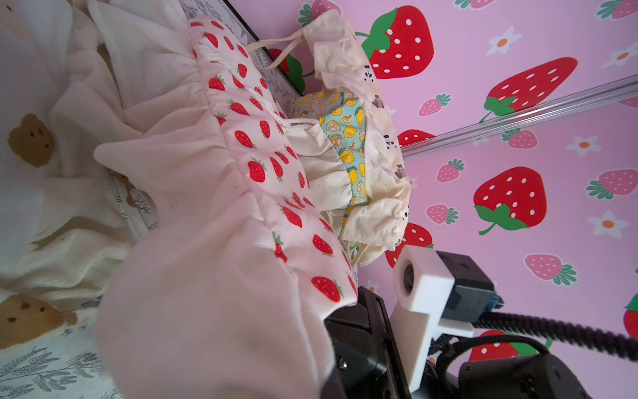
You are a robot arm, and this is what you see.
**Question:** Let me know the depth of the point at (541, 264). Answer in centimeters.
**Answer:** Approximately 57.6 cm.

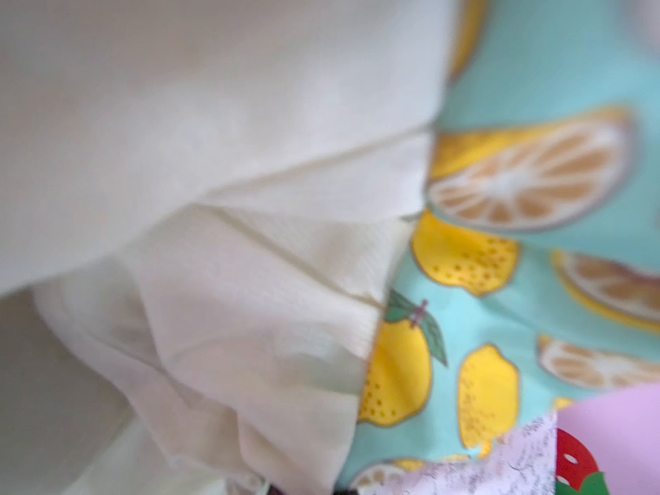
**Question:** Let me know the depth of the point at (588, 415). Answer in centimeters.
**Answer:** Approximately 47.4 cm.

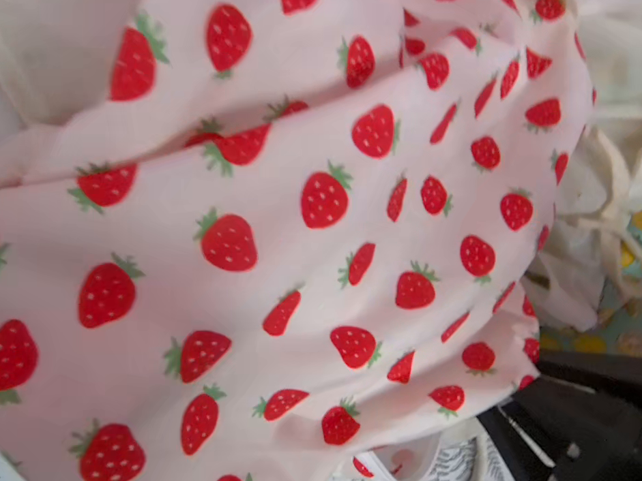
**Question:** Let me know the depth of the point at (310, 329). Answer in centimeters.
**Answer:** Approximately 16.5 cm.

